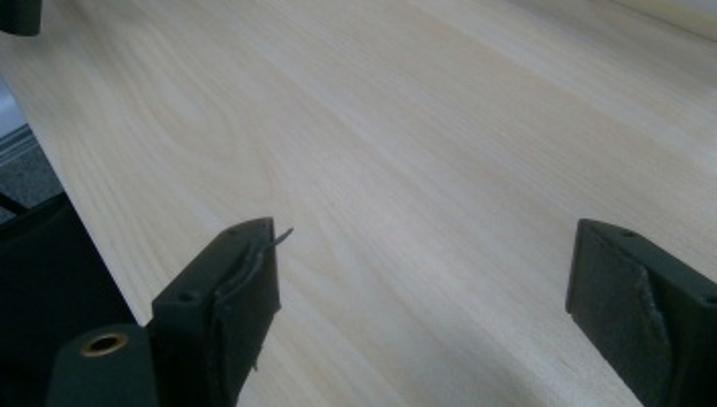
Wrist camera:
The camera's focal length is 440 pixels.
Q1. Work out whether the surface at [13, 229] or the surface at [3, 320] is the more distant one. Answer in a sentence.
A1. The surface at [13, 229] sits farther back.

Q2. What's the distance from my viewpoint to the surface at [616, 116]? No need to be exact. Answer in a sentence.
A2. It's roughly 0.17 m from the lens.

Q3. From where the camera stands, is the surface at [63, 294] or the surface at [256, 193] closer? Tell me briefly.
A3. Closer: the surface at [256, 193]

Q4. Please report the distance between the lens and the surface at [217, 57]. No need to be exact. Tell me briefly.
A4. Looks like 0.23 m.

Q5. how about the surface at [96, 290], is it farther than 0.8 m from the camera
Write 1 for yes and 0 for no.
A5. 0

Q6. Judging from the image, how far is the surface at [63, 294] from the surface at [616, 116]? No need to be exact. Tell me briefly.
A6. Looks like 0.36 m.

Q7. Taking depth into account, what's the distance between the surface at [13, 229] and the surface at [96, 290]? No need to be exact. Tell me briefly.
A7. Roughly 0.14 m in a straight line.

